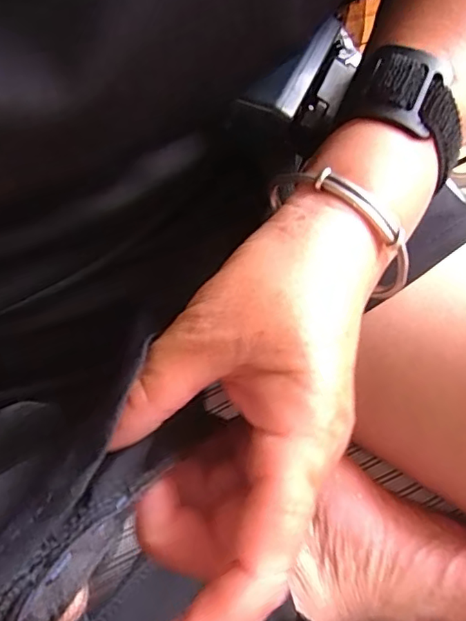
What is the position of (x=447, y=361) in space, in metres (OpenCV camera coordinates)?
(0.118, 0.027, 0.291)

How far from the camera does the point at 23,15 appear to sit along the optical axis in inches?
4.91

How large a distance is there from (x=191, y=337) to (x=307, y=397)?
0.131ft

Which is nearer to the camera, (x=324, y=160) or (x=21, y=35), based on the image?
(x=21, y=35)

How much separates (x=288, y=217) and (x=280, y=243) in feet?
0.05

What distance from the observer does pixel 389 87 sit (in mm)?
193

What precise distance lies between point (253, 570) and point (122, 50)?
0.14m

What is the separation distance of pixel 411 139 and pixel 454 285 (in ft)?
0.44

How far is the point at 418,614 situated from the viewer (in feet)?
0.97

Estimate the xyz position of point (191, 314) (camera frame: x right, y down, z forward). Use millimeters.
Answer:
(-12, 1, 177)

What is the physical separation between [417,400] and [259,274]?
7.00 inches

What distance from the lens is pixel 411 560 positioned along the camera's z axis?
0.994 ft

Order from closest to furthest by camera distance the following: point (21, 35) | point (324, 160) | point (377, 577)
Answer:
point (21, 35) < point (324, 160) < point (377, 577)

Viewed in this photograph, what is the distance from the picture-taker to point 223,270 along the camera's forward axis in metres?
0.18

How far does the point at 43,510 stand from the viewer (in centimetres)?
15.2

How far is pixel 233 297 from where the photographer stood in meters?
0.17

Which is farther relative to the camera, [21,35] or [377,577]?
[377,577]

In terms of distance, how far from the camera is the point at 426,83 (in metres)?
0.20

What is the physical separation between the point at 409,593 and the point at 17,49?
12.02 inches

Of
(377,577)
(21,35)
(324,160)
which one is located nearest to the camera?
(21,35)

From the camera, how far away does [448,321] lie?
0.29 meters

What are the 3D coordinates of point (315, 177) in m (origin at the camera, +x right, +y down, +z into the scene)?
(0.030, -0.048, 0.192)
